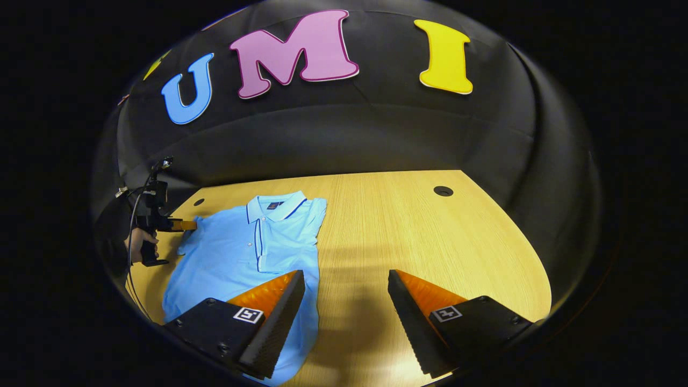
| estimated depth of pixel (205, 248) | 28.5 centimeters |
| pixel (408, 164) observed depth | 50.3 centimeters |
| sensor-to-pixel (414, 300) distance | 8.6 centimeters |
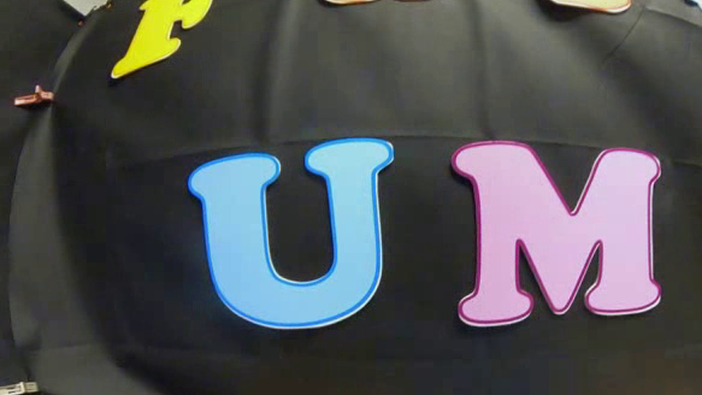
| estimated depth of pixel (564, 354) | 49.2 centimeters |
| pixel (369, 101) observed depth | 60.3 centimeters |
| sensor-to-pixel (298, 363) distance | 57.7 centimeters |
